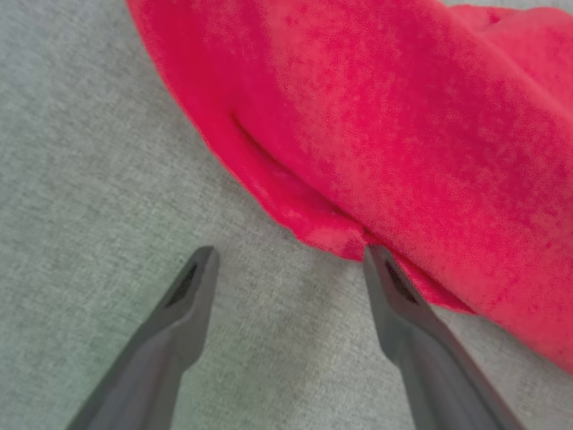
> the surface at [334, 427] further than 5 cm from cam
yes
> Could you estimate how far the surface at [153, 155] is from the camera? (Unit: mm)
95 mm
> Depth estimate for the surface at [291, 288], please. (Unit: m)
0.110 m
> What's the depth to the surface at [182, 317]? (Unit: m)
0.076 m
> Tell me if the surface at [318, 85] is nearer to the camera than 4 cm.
no
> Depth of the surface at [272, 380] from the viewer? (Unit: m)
0.109 m
